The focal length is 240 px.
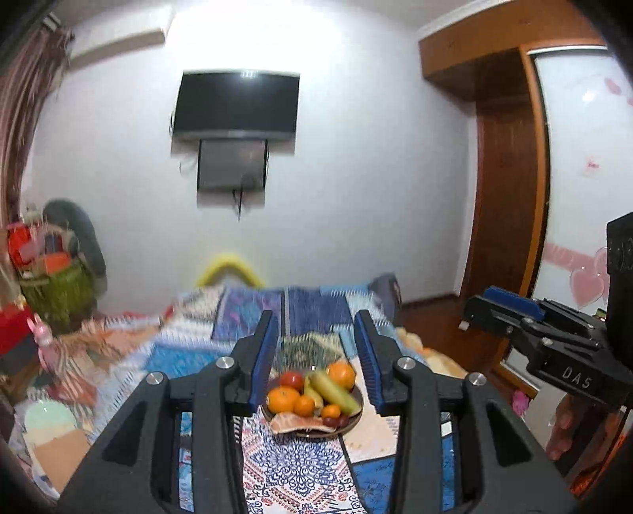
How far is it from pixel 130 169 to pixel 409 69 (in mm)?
2172

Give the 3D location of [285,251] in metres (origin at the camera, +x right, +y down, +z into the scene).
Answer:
(-0.205, -0.022, 1.545)

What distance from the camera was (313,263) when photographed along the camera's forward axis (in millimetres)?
1630

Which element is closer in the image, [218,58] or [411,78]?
[218,58]

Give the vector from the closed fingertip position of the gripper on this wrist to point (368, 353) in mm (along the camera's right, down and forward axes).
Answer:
(19, 1, -48)

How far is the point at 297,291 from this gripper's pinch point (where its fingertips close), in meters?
0.732

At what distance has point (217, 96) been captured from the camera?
3.596 ft

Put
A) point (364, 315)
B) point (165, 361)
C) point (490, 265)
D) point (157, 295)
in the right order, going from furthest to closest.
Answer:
point (490, 265) → point (157, 295) → point (165, 361) → point (364, 315)

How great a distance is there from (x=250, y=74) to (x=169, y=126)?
1.873 ft

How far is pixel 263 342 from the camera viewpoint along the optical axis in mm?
93

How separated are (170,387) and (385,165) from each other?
1782 millimetres

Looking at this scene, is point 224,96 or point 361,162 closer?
point 224,96

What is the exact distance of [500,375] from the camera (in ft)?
3.450

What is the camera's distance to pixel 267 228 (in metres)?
1.469

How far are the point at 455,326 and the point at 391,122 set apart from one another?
1.717 m

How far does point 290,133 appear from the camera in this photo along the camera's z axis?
1.300 meters

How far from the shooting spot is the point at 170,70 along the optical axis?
98.3 cm

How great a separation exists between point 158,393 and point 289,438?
1.239 ft

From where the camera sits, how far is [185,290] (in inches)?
54.50

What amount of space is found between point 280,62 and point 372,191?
1.104 m

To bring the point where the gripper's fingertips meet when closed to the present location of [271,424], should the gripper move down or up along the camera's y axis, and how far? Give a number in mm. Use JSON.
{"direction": "down", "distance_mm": 230}

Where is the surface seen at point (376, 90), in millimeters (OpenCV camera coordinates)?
(426, -1193, 1440)

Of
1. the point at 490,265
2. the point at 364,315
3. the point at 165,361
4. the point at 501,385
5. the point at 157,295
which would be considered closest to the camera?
the point at 364,315

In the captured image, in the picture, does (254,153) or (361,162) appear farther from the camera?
(361,162)

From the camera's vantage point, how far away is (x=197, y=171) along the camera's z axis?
1195 millimetres

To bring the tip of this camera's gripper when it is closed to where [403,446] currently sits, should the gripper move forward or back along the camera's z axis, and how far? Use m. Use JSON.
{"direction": "back", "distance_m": 0.088}

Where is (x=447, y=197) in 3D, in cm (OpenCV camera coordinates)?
(113.9, -50.5, 188.0)
